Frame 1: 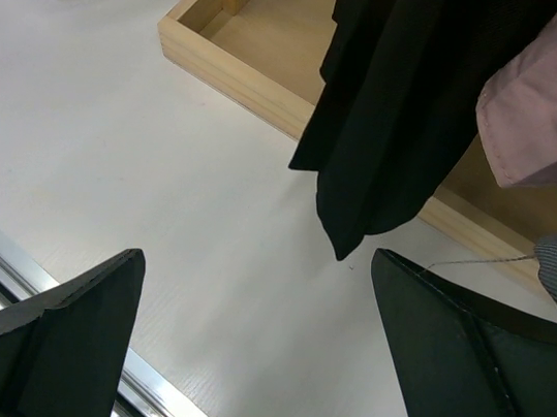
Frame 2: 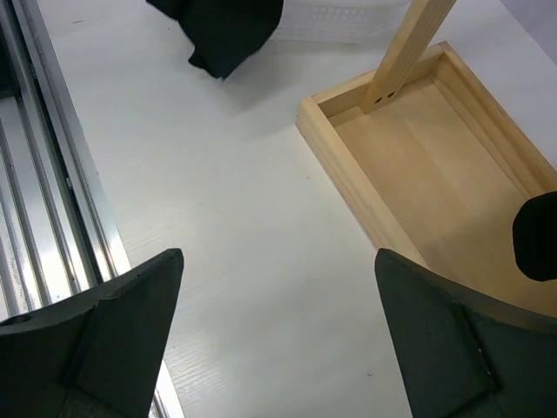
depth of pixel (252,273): 0.383 m.
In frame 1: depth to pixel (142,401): 0.347 m.
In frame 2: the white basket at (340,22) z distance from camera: 0.423 m.
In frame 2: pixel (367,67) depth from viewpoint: 0.500 m.
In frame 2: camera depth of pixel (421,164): 0.449 m.
